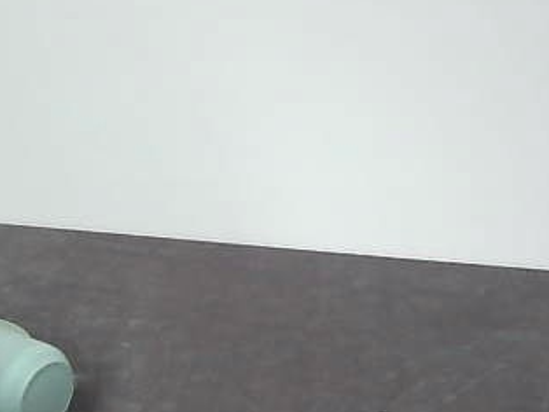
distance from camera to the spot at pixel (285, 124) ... 0.727 m
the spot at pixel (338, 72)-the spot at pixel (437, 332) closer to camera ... the spot at pixel (437, 332)
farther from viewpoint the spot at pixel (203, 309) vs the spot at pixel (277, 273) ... the spot at pixel (277, 273)
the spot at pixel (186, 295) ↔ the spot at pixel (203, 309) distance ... 0.030 m
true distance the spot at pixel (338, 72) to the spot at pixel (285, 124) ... 0.065 m
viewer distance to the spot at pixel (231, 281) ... 0.663 m
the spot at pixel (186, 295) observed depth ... 0.624 m
